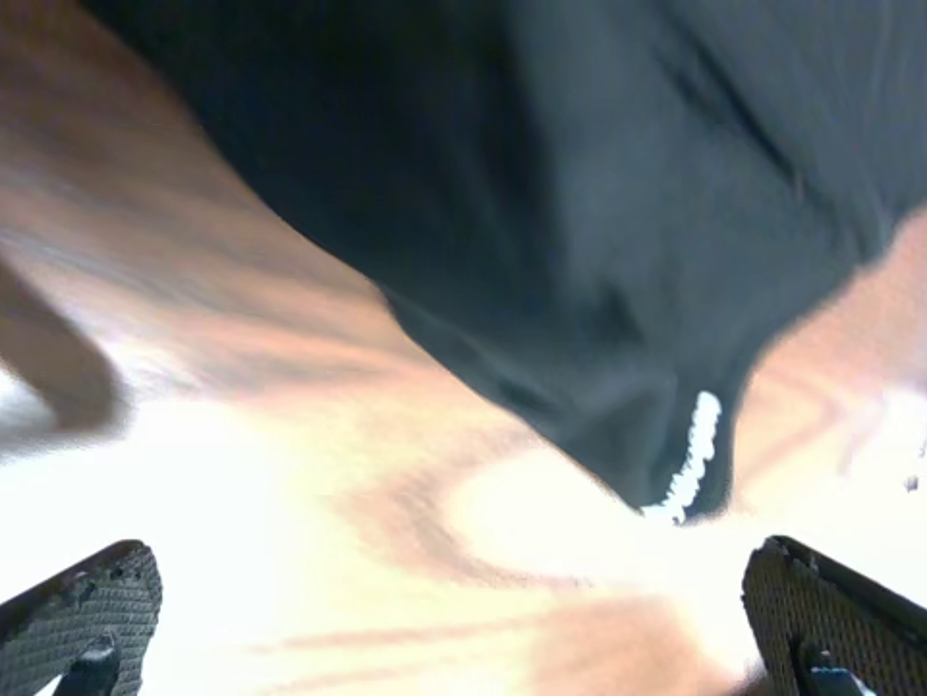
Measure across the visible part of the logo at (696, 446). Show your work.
Actual size: about 5.1 cm
Edge pixels: (663, 517), (718, 401)
Apparent size = sqrt((718 - 663)^2 + (517 - 401)^2) = 128 px
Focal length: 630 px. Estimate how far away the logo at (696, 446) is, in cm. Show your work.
Distance from the camera = focal length * actual size / apparent size = 630 * 5.1 / 128 = 25.1 cm
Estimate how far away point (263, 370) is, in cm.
12.5
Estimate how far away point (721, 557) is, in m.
0.308
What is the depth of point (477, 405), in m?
0.166
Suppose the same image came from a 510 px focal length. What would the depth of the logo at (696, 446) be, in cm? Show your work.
Distance from the camera = focal length * actual size / apparent size = 510 * 5.1 / 128 = 20.3 cm
